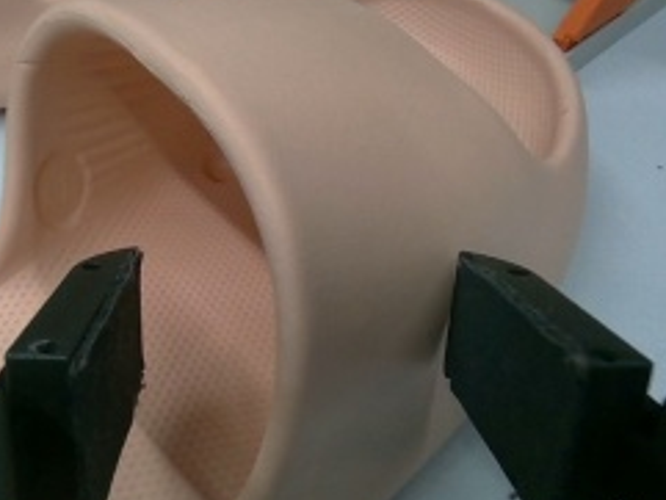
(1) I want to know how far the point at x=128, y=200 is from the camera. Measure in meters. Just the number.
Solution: 0.140
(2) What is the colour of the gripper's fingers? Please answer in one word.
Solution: Black
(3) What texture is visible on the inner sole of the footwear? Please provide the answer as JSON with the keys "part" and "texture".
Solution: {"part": "inner sole", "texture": "small raised dots"}
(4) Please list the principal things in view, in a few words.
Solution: Peach slide sandals, two gripper fingers, a pale surface, an orange object
